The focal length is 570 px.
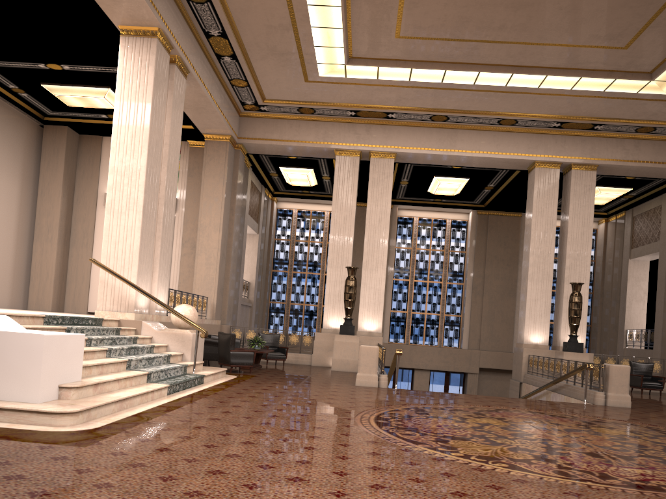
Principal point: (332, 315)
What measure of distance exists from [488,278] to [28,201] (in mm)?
16528

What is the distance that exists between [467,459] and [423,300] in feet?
62.4

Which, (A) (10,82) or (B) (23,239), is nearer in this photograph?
(A) (10,82)

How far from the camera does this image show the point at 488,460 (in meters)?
5.17

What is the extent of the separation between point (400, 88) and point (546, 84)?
350cm

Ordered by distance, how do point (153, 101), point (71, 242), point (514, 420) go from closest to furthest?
point (514, 420) → point (153, 101) → point (71, 242)

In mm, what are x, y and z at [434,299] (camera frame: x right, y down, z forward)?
(4213, -641, 23873)

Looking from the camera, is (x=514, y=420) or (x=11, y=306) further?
(x=11, y=306)

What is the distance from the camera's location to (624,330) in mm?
20961

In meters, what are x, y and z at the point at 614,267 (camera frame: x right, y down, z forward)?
(10.86, -1.85, 22.08)

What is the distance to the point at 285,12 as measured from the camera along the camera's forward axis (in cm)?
1141

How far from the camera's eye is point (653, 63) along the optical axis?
495 inches

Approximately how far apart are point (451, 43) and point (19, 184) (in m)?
12.0

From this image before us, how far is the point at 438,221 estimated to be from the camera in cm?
2396

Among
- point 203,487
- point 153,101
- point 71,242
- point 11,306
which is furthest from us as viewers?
point 71,242

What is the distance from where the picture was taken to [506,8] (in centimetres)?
1095

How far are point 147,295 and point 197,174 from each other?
27.2ft

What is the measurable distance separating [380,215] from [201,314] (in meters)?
5.86

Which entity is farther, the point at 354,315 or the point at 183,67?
the point at 354,315

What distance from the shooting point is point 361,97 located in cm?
1527

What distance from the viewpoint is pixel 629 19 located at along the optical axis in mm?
11002

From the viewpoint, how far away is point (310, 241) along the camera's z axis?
24187 millimetres

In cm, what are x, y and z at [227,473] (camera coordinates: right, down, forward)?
(-74, 112, 403)
